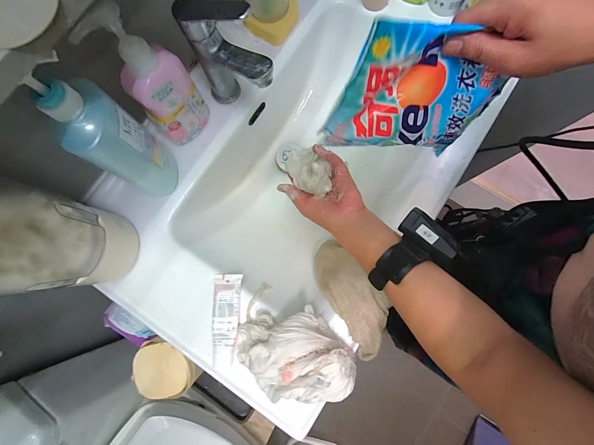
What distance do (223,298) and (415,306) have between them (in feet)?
0.920

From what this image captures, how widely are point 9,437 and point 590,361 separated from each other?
2.535 ft

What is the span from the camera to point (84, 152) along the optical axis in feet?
1.005

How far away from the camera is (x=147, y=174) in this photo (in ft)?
1.331

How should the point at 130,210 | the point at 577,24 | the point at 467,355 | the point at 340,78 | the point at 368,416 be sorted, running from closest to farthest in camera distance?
the point at 577,24
the point at 467,355
the point at 130,210
the point at 340,78
the point at 368,416

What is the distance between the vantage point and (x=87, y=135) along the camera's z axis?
0.302m

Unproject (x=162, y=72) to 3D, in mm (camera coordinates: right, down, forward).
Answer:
(-180, -201, 375)

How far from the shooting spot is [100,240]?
0.385 metres

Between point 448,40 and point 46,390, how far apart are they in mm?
856

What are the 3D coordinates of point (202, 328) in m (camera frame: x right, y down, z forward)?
(-0.153, 0.171, 0.454)

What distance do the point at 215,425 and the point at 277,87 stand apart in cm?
87.3

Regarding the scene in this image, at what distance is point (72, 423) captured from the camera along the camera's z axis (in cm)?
56.1

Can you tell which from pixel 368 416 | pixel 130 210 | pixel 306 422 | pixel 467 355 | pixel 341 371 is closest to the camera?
pixel 467 355

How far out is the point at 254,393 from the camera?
0.433m

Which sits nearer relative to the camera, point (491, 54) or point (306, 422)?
point (491, 54)

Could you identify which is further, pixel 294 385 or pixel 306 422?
pixel 306 422

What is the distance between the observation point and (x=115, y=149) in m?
0.335

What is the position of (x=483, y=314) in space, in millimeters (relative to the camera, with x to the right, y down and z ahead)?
(194, 96, 292)

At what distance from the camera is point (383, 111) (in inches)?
11.80

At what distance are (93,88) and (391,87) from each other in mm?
314

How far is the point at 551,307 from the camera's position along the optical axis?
0.312m

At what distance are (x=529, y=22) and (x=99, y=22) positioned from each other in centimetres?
39.6

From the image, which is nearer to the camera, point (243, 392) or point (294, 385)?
point (294, 385)
